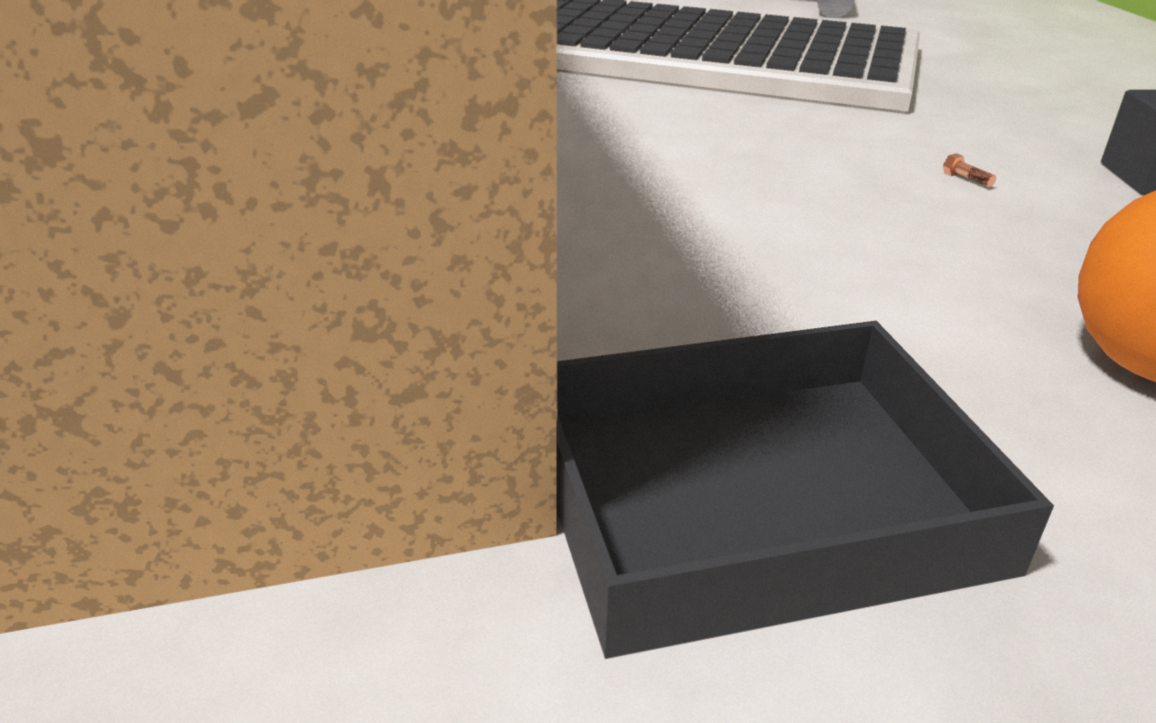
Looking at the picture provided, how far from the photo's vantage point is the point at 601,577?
0.204 m

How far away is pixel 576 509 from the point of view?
22.4 centimetres

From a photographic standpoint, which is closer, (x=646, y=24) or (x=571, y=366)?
(x=571, y=366)

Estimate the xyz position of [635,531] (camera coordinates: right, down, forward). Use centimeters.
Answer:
(1.5, 4.5, 24.2)

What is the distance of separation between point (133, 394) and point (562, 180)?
10.83 inches

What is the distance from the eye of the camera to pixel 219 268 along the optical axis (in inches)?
7.09

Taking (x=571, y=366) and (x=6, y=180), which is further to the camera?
(x=571, y=366)

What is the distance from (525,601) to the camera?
0.743 feet

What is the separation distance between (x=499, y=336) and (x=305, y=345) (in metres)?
0.041

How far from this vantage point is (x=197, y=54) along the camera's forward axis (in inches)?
6.21

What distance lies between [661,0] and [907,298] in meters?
0.459

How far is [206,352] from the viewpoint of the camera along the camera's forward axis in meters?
0.189

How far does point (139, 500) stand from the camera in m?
0.205

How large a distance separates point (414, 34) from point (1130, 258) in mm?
232

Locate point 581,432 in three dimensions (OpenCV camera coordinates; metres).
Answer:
(0.001, 0.021, 0.276)

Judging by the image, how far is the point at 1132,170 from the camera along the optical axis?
43.6 cm

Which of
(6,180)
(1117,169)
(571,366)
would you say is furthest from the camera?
(1117,169)
